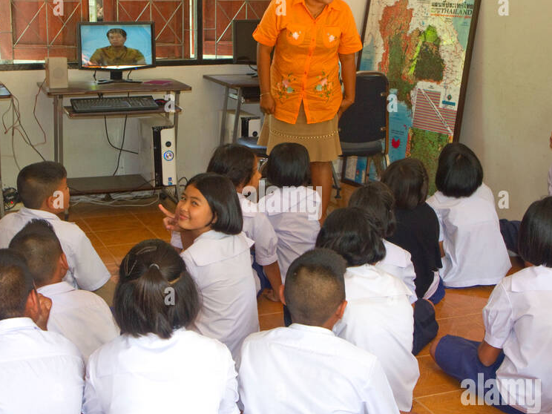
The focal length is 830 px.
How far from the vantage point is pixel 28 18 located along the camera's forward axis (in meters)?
5.50

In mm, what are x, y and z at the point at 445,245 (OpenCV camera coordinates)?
(862, 198, 4228)

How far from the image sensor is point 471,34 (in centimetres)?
531

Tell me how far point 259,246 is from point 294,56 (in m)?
1.50

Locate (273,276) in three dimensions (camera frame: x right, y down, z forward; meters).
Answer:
(-0.01, 0.32, 3.87)

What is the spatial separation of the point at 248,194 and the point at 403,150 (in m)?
2.16

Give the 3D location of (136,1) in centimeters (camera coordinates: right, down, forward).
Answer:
(-96, -142, 581)

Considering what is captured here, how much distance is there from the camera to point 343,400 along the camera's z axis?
2.04 m

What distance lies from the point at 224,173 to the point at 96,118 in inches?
82.1

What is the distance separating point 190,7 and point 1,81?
1.40 metres

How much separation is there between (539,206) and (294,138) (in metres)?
2.24

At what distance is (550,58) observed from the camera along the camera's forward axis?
4.76 m

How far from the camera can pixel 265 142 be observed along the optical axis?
5177 mm

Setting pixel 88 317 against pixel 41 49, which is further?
pixel 41 49

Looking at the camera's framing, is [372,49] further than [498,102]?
Yes

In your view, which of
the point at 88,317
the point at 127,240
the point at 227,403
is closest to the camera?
the point at 227,403

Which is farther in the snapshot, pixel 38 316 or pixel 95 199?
pixel 95 199

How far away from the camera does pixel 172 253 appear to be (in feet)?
7.27

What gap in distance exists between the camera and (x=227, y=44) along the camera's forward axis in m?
6.16

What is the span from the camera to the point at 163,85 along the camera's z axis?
5500mm

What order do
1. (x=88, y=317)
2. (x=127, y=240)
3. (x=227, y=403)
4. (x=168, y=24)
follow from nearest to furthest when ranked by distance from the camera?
(x=227, y=403) → (x=88, y=317) → (x=127, y=240) → (x=168, y=24)

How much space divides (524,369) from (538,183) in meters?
2.40

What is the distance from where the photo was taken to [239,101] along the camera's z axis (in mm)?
5619
